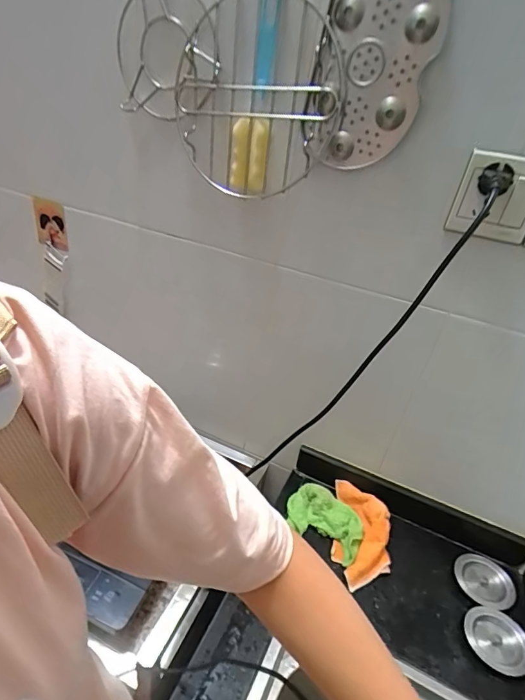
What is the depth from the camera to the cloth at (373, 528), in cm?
69.7
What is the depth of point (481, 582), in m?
0.649
